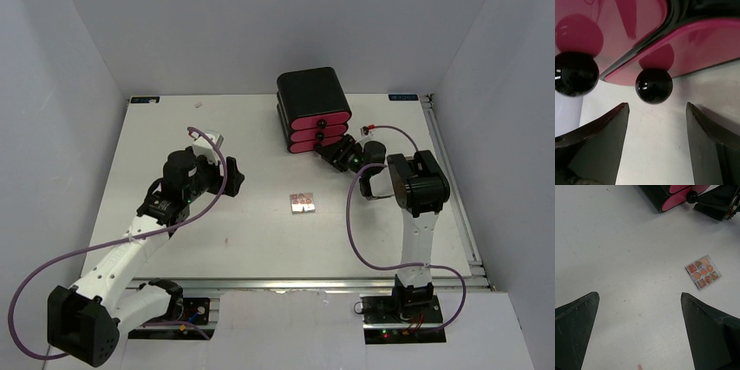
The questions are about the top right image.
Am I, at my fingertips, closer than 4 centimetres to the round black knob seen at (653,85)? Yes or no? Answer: yes
